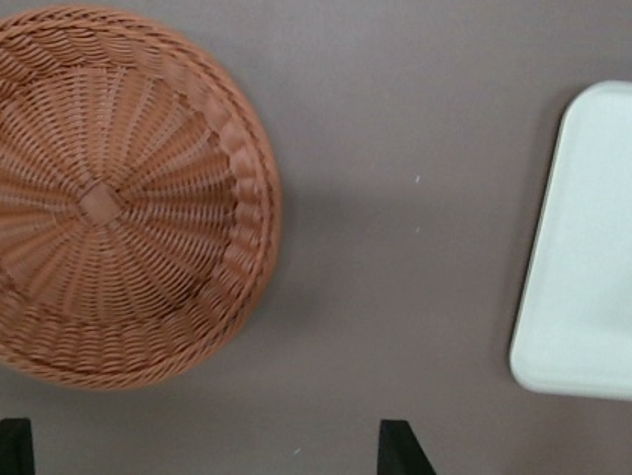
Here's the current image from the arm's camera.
Query: Work out how far pixel (488, 114) is from the camera's viewpoint.
Result: roughly 0.488 m
Query: How far off is pixel (68, 243) from whoever took this picture?
Result: roughly 0.471 m
Query: Distance from pixel (68, 243) to pixel (278, 346)?
Result: roughly 0.202 m
Query: Pixel (409, 18) — depth?
Result: roughly 0.463 m
Query: In this picture, how far from the camera is pixel (528, 34)?
Result: roughly 0.474 m
Query: How far off is pixel (158, 245) from whoever took this picture?
Result: roughly 0.476 m
Query: At what distance from the camera does pixel (278, 346) appear?
Result: roughly 0.526 m
